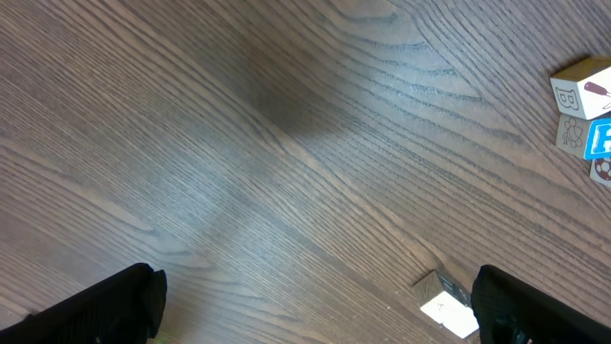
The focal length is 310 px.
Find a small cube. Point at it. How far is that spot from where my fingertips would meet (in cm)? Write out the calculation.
Where the fingertips would meet: pixel (303, 282), depth ≈ 9.5 cm
Small cube: pixel (582, 82), depth ≈ 20.6 cm
Ahead = object depth - fingertip depth = 20.6 - 9.5 = 11.1 cm
Right of the fingertips ≈ 18.6 cm
Down from the fingertips ≈ -9.4 cm
Straight-line distance = √(ahead² + right² + down²) = √(11.1² + 18.6² + (-9.4)²) = 23.6 cm
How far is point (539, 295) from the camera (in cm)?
7.2
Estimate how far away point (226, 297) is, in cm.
33.6
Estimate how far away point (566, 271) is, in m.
0.30
